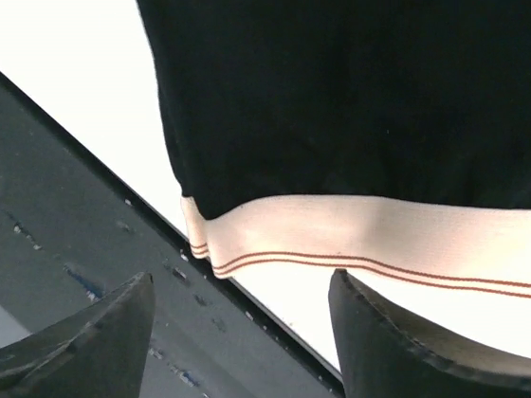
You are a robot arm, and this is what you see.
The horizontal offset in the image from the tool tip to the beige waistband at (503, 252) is 10 cm right.
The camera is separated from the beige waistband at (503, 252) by 15 cm.
